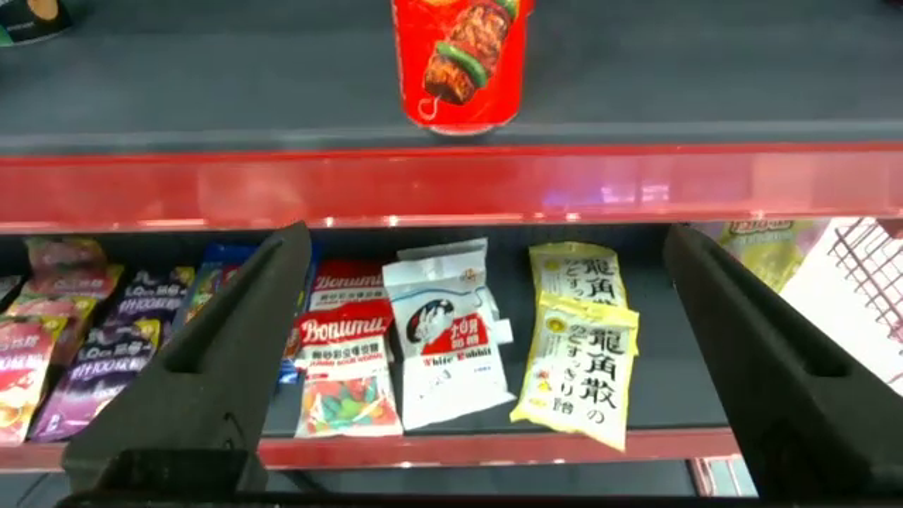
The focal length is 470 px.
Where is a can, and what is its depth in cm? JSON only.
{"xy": [459, 35], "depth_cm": 20.3}
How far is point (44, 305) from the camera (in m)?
0.662
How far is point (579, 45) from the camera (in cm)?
30.7
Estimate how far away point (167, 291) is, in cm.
68.7
